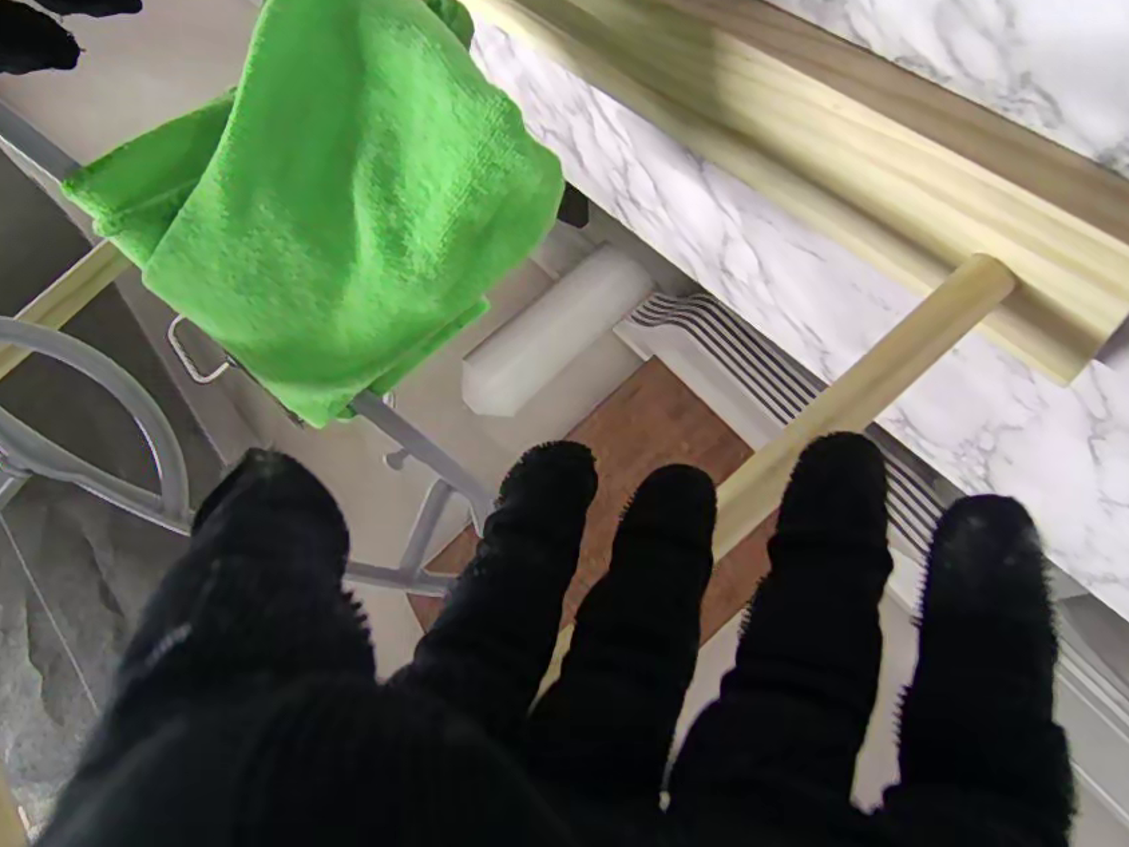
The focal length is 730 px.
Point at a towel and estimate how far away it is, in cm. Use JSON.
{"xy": [323, 209], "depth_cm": 26.0}
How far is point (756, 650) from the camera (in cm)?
11.3
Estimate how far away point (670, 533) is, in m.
0.133
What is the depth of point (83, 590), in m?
0.549
